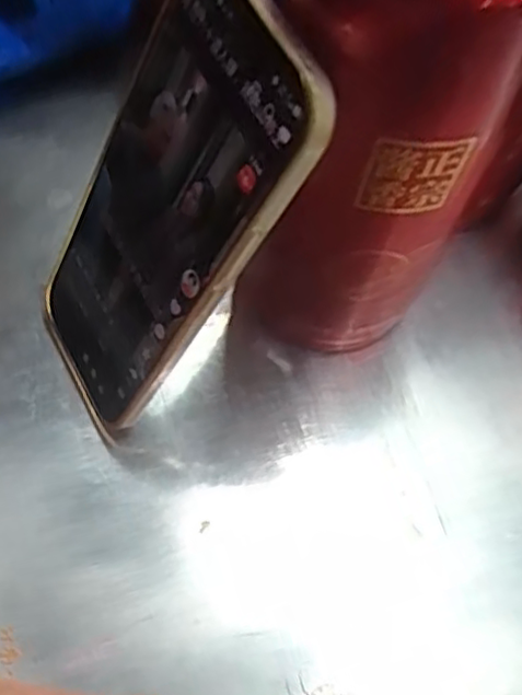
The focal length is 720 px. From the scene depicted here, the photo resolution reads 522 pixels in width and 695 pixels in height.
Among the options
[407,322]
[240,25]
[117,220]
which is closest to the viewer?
[240,25]

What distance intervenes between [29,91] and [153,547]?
23.5 cm

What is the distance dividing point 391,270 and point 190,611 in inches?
5.85

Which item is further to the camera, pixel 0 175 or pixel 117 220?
pixel 0 175

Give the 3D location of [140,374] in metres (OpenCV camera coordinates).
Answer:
(-0.047, 0.011, 0.277)

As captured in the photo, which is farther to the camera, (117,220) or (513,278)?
(513,278)

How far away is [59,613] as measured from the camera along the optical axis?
26.3 centimetres

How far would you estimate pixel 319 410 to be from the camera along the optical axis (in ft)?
1.044

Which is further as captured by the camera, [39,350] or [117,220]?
[39,350]

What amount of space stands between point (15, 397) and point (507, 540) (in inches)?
8.46

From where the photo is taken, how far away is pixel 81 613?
10.37 inches

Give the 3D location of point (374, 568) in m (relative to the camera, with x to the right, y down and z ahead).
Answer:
(0.046, 0.090, 0.287)

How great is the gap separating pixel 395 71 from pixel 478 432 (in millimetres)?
161

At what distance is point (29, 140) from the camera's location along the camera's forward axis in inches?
14.60

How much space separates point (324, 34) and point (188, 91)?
0.047 metres

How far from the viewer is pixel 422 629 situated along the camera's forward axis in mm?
279

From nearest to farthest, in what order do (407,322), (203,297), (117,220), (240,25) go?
(240,25), (203,297), (117,220), (407,322)

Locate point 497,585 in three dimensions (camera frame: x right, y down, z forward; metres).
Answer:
(0.094, 0.095, 0.288)

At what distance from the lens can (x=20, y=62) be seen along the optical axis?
36.3cm

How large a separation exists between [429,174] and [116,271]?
0.384ft

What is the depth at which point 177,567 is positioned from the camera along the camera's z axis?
278mm

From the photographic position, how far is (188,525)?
288mm

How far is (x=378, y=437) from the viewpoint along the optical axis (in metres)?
0.311
